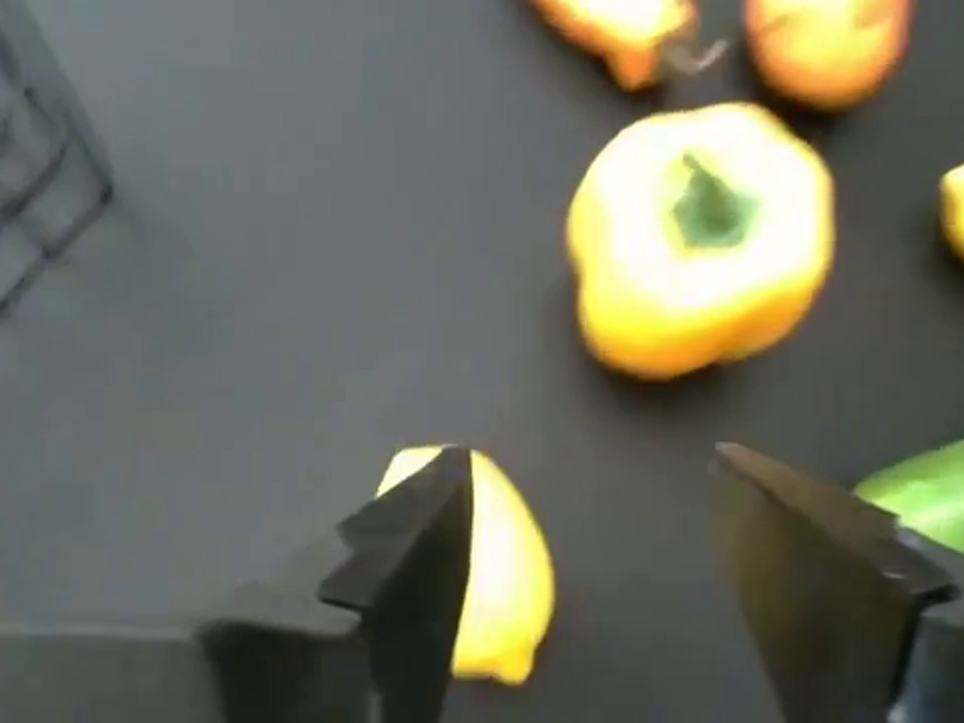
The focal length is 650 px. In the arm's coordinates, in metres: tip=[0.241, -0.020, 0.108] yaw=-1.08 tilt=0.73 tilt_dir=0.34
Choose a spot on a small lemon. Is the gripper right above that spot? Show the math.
Small lemon: at (491, 573)
Spot straight below the gripper: (529, 536)
Error right in the image ≈ -0.011 m
Error up in the image ≈ -0.010 m
Image right, in the arm's axes = (cos(yaw), sin(yaw)) = (cos(-1.08), sin(-1.08)) = (0.471, -0.882)
Image up, in the arm's axes = (-sin(yaw), cos(yaw)) = (0.882, 0.471)
Move = error right × image right + error up × image up = -0.011 × (0.471, -0.882) + (-0.010) × (0.882, 0.471) = (-0.014, 0.005) m
New position = tip + move = (0.241, -0.020) + (-0.014, 0.005) = (0.227, -0.015) m
Distance to move = √((-0.014)² + 0.005²) = 0.015 m
Lined up (within 0.02 m)? 0.015 < 0.02, so yes
